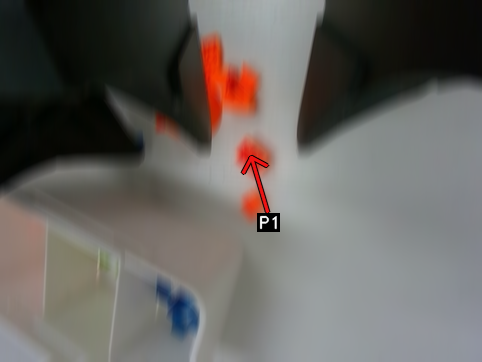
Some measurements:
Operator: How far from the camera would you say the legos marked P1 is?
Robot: roughly 23.1 centimeters
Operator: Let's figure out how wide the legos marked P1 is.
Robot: roughly 1.9 centimeters
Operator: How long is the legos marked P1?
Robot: roughly 2.7 centimeters
